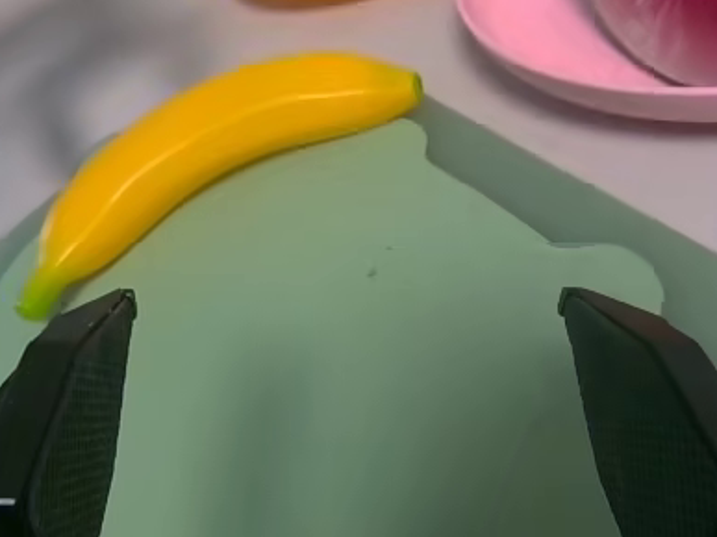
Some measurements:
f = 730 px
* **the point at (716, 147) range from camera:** 22.1 cm
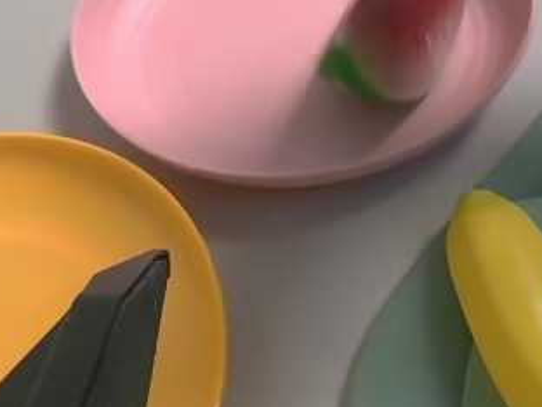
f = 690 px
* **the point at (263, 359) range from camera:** 23.3 cm
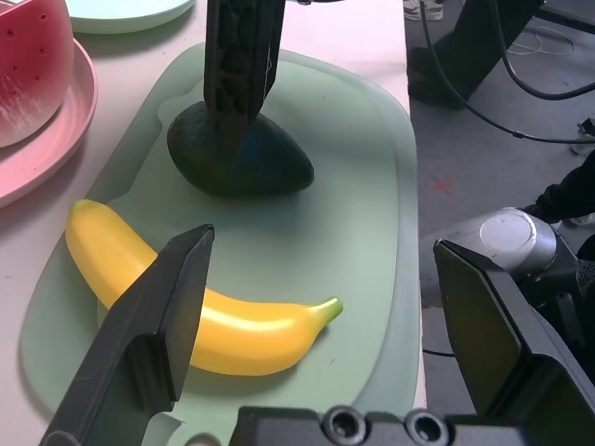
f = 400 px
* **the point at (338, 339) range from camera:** 22.2 cm
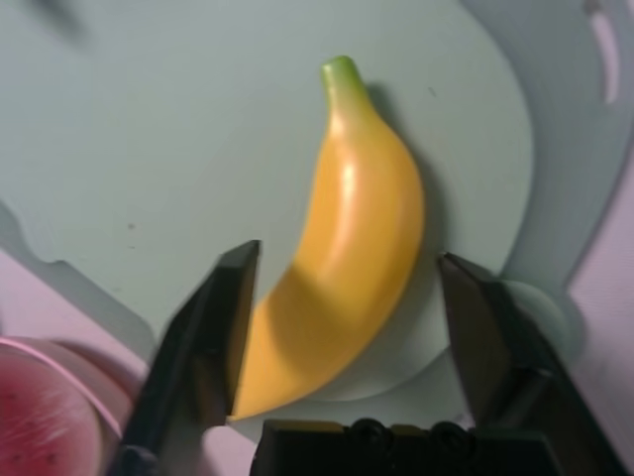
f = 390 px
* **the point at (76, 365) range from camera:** 20.4 cm
